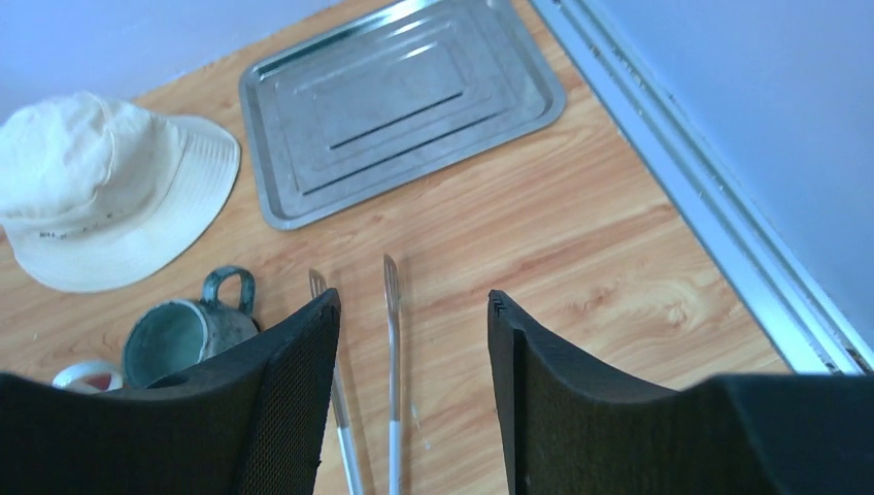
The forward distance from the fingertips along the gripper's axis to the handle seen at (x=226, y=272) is 6.0 inches.
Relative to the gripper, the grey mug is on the left.
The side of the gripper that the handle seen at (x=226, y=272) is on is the left.
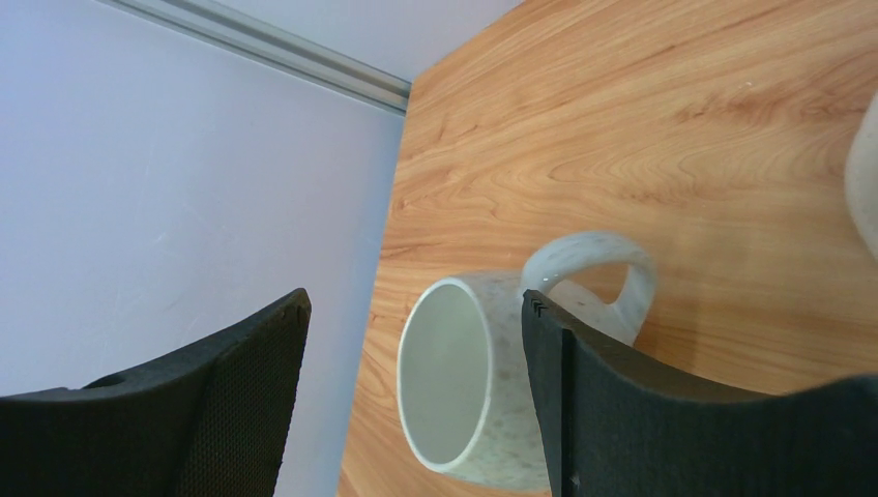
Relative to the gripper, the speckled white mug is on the right.
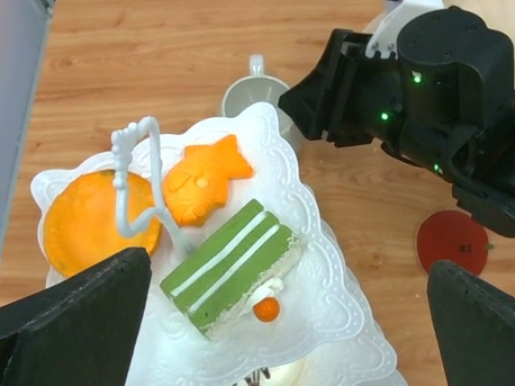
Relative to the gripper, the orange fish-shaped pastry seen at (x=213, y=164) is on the left.
